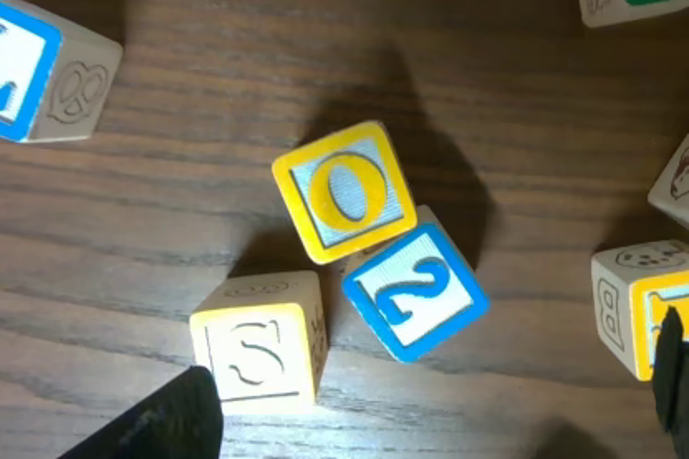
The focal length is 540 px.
Q1. Do you know how wide the skewed yellow cube seen at (340,178) is, in mm?
A1. 30

Q2. How far is the skewed yellow cube seen at (340,178) from me, looking through this camera, in mm?
A2. 135

